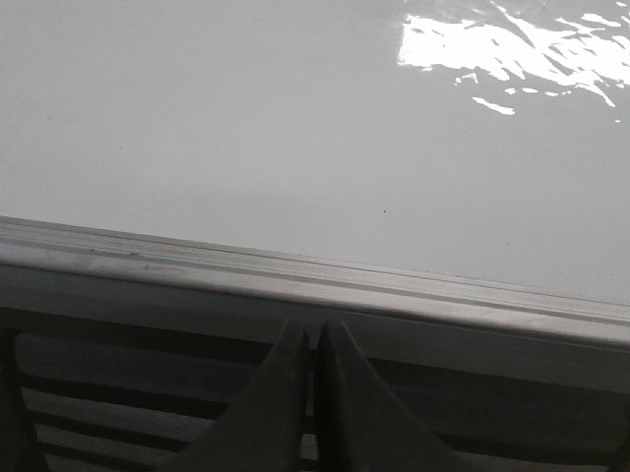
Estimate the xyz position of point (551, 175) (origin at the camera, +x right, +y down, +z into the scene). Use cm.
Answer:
(9.9, -1.7, 20.5)

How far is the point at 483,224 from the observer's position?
203 millimetres

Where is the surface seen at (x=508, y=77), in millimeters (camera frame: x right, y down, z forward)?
(83, -60, 210)

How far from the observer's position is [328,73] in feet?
0.690

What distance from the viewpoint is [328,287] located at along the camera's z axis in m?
0.195

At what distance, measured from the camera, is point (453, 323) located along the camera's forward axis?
0.619 ft

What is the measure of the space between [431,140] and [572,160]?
0.059 m

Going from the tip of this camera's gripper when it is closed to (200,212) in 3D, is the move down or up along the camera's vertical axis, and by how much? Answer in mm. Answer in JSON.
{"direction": "up", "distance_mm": 35}

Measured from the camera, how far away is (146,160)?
8.16 inches

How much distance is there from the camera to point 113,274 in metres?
0.192

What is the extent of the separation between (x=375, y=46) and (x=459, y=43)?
0.036m

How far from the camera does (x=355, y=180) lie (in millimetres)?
206

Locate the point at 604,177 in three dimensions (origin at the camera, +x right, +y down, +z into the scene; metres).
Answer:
(0.121, -0.016, 0.205)

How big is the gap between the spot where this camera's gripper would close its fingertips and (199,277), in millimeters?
90

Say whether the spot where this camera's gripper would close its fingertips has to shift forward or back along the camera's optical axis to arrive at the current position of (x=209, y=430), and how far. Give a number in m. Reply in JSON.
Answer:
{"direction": "back", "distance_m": 0.046}

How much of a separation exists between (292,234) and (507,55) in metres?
0.120

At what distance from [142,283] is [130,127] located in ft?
0.222

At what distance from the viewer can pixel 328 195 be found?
206 mm

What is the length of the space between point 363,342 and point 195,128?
0.114 metres

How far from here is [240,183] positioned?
206 millimetres

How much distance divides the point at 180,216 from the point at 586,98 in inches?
7.07

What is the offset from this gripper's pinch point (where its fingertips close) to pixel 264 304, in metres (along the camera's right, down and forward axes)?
(-0.020, 0.002, 0.074)
